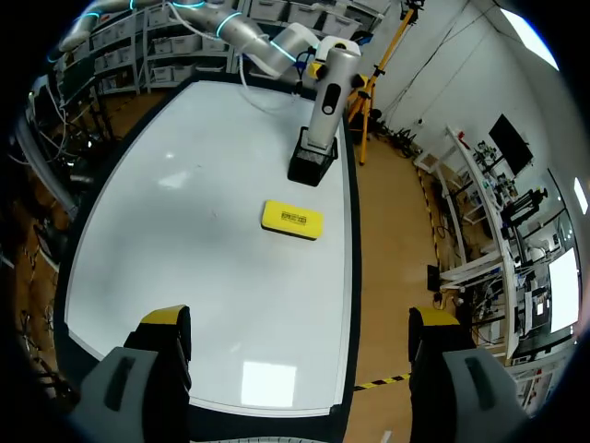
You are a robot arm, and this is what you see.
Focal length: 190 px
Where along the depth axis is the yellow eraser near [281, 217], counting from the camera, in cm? 34.2 cm.
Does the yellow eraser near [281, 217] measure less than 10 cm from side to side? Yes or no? Yes.
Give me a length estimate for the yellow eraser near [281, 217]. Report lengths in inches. 4.3 in.
